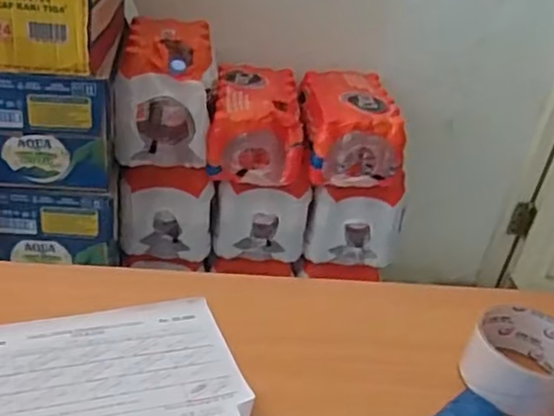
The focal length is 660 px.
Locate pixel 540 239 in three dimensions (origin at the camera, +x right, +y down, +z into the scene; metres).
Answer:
(0.681, 0.089, 1.823)

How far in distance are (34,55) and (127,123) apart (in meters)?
0.239

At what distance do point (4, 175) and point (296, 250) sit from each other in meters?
0.664

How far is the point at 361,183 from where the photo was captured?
1.442 metres

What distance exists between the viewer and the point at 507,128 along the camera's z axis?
1.795 m

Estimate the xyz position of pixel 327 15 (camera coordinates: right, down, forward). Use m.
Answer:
(0.119, -0.482, 1.738)

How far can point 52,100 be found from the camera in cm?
117.8

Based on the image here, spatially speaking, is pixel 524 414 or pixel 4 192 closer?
pixel 524 414

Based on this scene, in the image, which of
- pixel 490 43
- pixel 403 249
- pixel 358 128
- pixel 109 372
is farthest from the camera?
pixel 403 249

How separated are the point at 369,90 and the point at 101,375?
3.864 feet

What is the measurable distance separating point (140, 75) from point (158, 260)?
41.0 centimetres

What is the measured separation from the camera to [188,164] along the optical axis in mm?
1372

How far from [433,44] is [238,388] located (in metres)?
1.446

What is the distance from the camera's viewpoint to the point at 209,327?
1.757ft

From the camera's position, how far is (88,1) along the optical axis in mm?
1114

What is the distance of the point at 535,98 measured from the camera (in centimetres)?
177.1

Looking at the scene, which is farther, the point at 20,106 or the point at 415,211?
the point at 415,211

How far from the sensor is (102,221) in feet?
4.211

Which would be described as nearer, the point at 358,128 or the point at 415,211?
the point at 358,128

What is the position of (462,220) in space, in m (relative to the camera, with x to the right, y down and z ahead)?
(0.498, 0.038, 1.878)

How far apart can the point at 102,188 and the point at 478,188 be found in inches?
41.29

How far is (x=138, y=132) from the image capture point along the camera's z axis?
132.3 cm

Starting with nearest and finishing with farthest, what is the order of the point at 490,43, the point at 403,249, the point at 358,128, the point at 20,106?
1. the point at 20,106
2. the point at 358,128
3. the point at 490,43
4. the point at 403,249
